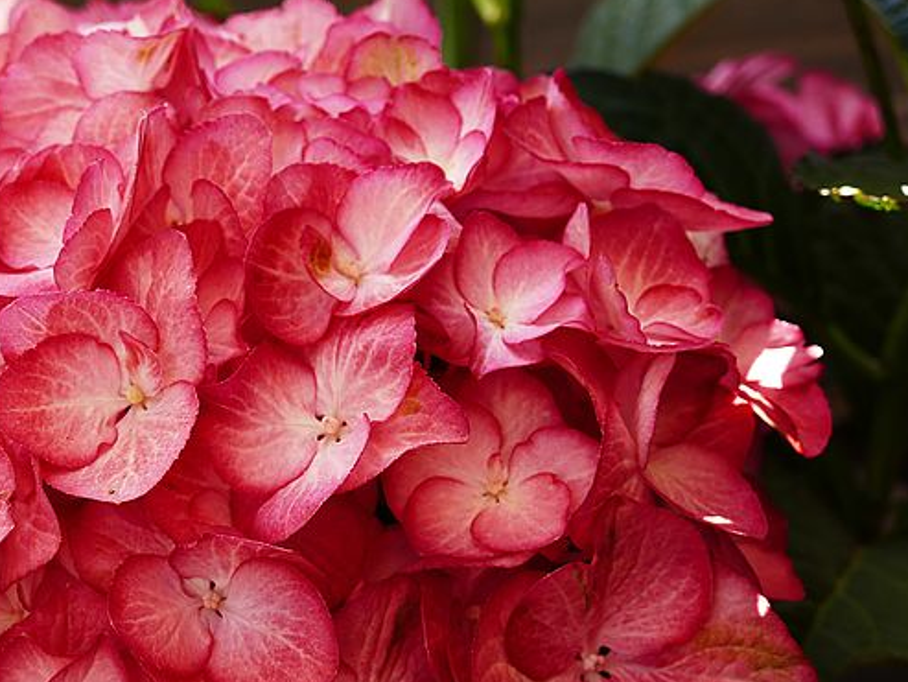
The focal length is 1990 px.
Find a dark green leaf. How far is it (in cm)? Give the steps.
Location: (715, 164)
Endpoints: (597, 70), (813, 286)
Size in pixels = √((813 − 597)² + (286 − 70)²) = 305 px
Physical size ≈ 5.7 cm
Depth = focal length × physical size / size in pixels = 1990 × 5.7 / 305 = 37.2 cm
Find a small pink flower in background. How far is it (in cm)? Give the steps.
Location: (798, 104)
Endpoints: (710, 70), (881, 137)
Size in pixels = √((881 − 710)² + (137 − 70)²) = 184 px
Physical size ≈ 4.1 cm
Depth = focal length × physical size / size in pixels = 1990 × 4.1 / 184 = 44.3 cm
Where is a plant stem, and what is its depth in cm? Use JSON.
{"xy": [907, 360], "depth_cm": 37.9}
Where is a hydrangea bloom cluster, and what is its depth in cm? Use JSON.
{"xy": [186, 432], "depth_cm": 26.7}
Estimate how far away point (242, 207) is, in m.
0.29
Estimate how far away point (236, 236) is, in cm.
28.2
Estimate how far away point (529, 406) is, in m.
0.28
